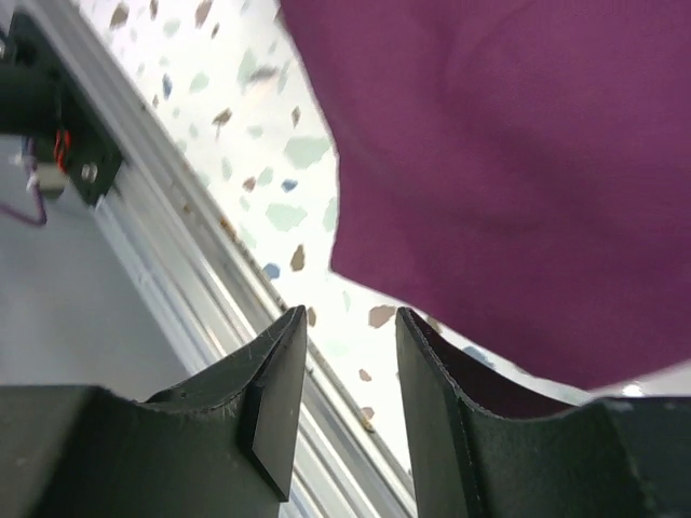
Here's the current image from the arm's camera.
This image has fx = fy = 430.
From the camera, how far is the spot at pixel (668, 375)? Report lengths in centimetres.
approx. 17.9 centimetres
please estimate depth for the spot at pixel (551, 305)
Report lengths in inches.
approx. 7.6 inches
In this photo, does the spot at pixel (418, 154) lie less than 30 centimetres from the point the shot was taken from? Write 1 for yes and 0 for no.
1
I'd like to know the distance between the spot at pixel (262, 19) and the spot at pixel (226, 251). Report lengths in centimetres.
approx. 15.7 centimetres
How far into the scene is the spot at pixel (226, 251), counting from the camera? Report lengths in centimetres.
approx. 31.4 centimetres
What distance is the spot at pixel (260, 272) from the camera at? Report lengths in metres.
approx. 0.298 metres
